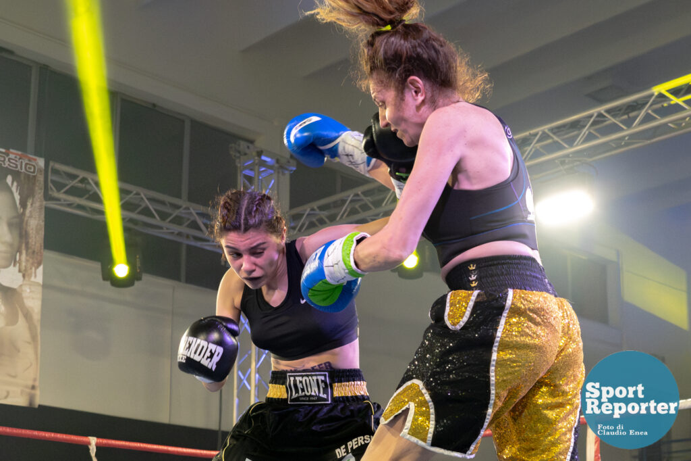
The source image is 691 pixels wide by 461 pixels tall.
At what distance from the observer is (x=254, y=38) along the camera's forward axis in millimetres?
6711

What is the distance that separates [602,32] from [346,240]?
5603 millimetres

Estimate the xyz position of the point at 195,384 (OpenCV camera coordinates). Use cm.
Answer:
(-130, 133, 675)

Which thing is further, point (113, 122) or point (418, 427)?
point (113, 122)

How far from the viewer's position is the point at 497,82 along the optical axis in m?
7.02

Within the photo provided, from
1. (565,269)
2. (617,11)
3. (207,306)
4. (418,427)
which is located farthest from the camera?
(565,269)

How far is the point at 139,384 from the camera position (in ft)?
21.0

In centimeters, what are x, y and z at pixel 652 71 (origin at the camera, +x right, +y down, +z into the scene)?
(262, -135, 666)

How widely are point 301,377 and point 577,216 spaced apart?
4019mm

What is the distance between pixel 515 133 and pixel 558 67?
719mm

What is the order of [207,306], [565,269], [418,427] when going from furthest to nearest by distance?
[565,269] > [207,306] > [418,427]

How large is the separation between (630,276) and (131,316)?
600 centimetres

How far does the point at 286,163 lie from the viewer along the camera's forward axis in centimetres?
575

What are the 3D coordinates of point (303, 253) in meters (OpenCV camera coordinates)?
(-0.12, 0.07, 2.19)

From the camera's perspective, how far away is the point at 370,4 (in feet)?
4.71

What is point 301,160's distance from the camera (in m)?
2.08

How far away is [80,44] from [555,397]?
561cm

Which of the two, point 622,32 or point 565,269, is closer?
point 622,32

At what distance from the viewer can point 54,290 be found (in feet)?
19.8

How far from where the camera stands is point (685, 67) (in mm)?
6578

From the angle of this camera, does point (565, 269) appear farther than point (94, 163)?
Yes

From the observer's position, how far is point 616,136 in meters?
5.00

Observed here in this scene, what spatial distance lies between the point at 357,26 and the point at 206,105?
551cm
